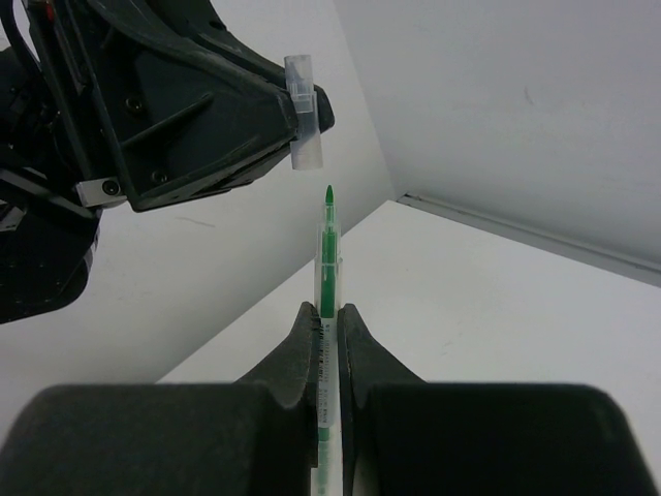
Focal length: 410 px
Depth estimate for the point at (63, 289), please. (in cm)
about 23.8 cm
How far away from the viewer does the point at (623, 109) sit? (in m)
about 0.477 m
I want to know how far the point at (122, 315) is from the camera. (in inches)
about 28.5 in
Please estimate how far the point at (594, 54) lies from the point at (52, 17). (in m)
about 0.533 m
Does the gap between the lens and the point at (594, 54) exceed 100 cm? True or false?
false
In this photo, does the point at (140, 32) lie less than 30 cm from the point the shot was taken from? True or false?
true
